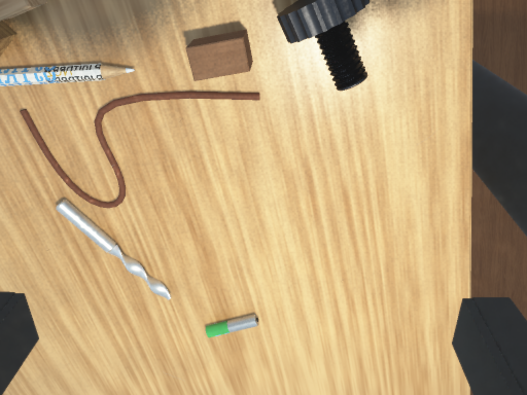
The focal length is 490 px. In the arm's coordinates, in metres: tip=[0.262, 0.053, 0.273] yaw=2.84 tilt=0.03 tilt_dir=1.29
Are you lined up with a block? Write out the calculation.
Block: at (219, 55)
Spot straight below the gripper: (272, 82)
Gap right in the picture: about -0.029 m
Gap up in the picture: about 0.021 m
Picture right, in the arm's axes = (cos(yaw), sin(yaw)) = (cos(2.84), sin(2.84)) = (-0.955, 0.297)
Picture up, in the arm's axes = (-sin(yaw), cos(yaw)) = (-0.297, -0.955)
Move = gap right * picture right + gap up * picture up = -0.029 * (-0.955, 0.297) + 0.021 * (-0.297, -0.955) = (0.021, -0.029) m
Goal = tip + move = (0.262, 0.053) + (0.021, -0.029) = (0.283, 0.024) m
Length of the move = sqrt(0.021^2 + (-0.029)^2) = 0.036 m
Lined up (within 0.02 m)? 0.036 >= 0.02, so no
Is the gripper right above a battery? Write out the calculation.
Battery: at (232, 325)
Spot straight below the gripper: (272, 82)
Gap right in the picture: about -0.034 m
Gap up in the picture: about -0.194 m
Picture right, in the arm's axes = (cos(yaw), sin(yaw)) = (cos(2.84), sin(2.84)) = (-0.955, 0.297)
Picture up, in the arm's axes = (-sin(yaw), cos(yaw)) = (-0.297, -0.955)
Move = gap right * picture right + gap up * picture up = -0.034 * (-0.955, 0.297) + (-0.194) * (-0.297, -0.955) = (0.090, 0.175) m
Goal = tip + move = (0.262, 0.053) + (0.090, 0.175) = (0.352, 0.228) m
Length of the move = sqrt(0.090^2 + 0.175^2) = 0.197 m
Lined up (within 0.02 m)? 0.197 >= 0.02, so no
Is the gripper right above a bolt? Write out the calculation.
Bolt: at (334, 40)
Spot straight below the gripper: (272, 82)
Gap right in the picture: about 0.035 m
Gap up in the picture: about 0.030 m
Picture right, in the arm's axes = (cos(yaw), sin(yaw)) = (cos(2.84), sin(2.84)) = (-0.955, 0.297)
Picture up, in the arm's axes = (-sin(yaw), cos(yaw)) = (-0.297, -0.955)
Move = gap right * picture right + gap up * picture up = 0.035 * (-0.955, 0.297) + 0.030 * (-0.297, -0.955) = (-0.042, -0.018) m
Goal = tip + move = (0.262, 0.053) + (-0.042, -0.018) = (0.220, 0.035) m
Length of the move = sqrt((-0.042)^2 + (-0.018)^2) = 0.046 m
Lined up (within 0.02 m)? 0.046 >= 0.02, so no
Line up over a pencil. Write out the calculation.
Pencil: at (36, 75)
Spot straight below the gripper: (272, 82)
Gap right in the picture: about -0.143 m
Gap up in the picture: about 0.005 m
Picture right, in the arm's axes = (cos(yaw), sin(yaw)) = (cos(2.84), sin(2.84)) = (-0.955, 0.297)
Picture up, in the arm's axes = (-sin(yaw), cos(yaw)) = (-0.297, -0.955)
Move = gap right * picture right + gap up * picture up = -0.143 * (-0.955, 0.297) + 0.005 * (-0.297, -0.955) = (0.135, -0.047) m
Goal = tip + move = (0.262, 0.053) + (0.135, -0.047) = (0.397, 0.006) m
Length of the move = sqrt(0.135^2 + (-0.047)^2) = 0.143 m
Lined up before moving (within 0.02 m)? 0.143 >= 0.02, so no
